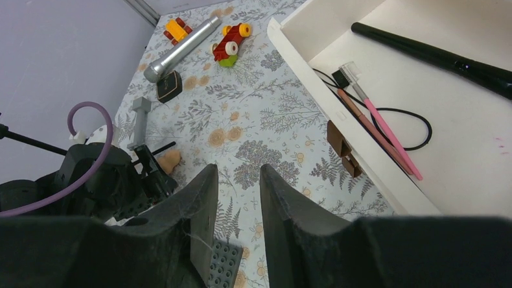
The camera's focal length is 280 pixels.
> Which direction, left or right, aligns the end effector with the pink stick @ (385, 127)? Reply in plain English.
right
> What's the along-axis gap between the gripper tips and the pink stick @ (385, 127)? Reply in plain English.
Estimated 81 millimeters.
